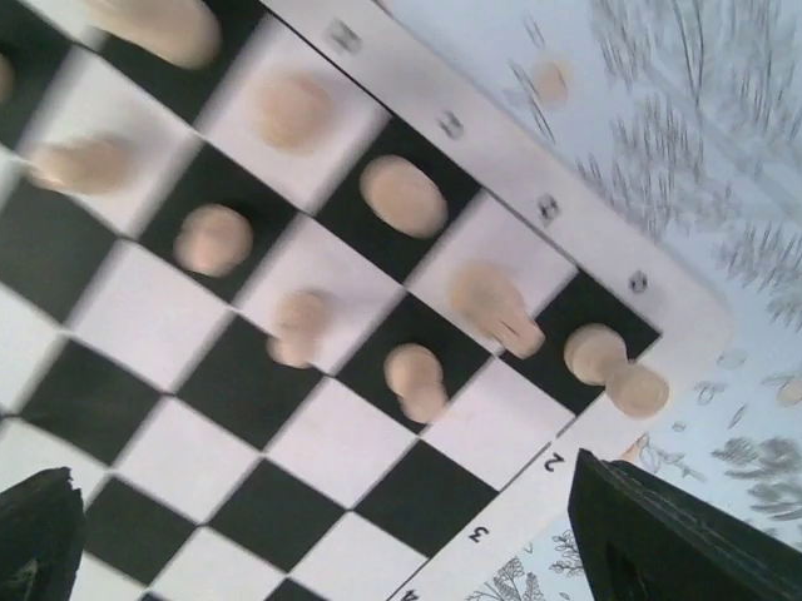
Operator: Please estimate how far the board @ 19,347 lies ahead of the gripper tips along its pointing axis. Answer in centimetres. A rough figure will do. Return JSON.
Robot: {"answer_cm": 7}
